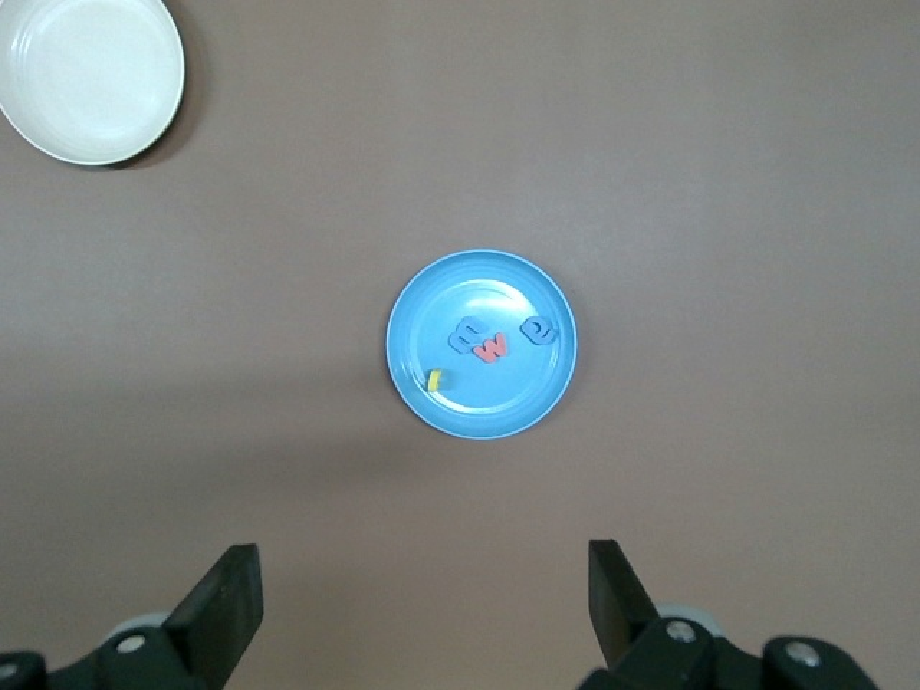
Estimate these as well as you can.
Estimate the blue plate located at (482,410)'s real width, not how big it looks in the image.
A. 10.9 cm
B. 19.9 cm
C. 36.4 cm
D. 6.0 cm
B

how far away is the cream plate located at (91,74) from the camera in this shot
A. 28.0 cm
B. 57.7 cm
B

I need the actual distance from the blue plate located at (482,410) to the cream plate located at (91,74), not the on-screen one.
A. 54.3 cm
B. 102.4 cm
A

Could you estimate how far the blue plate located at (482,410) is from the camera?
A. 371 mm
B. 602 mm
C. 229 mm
B

